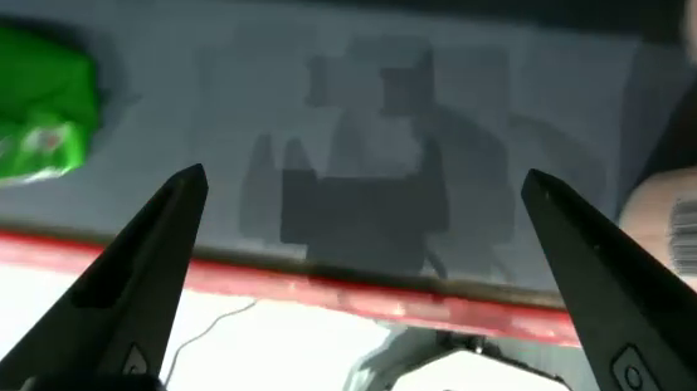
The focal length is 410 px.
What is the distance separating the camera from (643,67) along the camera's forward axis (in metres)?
0.204

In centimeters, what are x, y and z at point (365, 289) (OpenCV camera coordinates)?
(0.8, 4.4, 19.6)

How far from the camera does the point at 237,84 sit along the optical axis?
0.668ft

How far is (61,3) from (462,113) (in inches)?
8.35

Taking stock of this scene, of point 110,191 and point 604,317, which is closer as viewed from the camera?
point 604,317

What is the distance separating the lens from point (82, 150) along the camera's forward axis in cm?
19.6

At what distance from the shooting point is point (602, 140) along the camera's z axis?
0.201 meters

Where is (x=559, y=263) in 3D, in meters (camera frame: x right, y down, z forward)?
(0.054, 0.017, 0.107)

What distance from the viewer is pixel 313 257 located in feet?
0.639

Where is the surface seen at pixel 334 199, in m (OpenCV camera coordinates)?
(-0.007, 0.002, 0.196)

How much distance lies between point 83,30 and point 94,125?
0.051m

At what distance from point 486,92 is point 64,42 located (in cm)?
21.4

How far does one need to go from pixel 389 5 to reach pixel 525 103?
0.271 feet

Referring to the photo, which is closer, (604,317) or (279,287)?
(604,317)

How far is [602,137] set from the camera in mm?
201

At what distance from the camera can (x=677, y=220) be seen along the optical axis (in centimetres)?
16.3

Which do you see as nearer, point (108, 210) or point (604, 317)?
point (604, 317)

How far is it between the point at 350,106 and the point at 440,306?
0.105 metres

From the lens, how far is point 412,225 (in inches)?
7.71

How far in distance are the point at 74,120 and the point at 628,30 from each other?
26.8 centimetres

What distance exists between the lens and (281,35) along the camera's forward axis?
0.206 metres
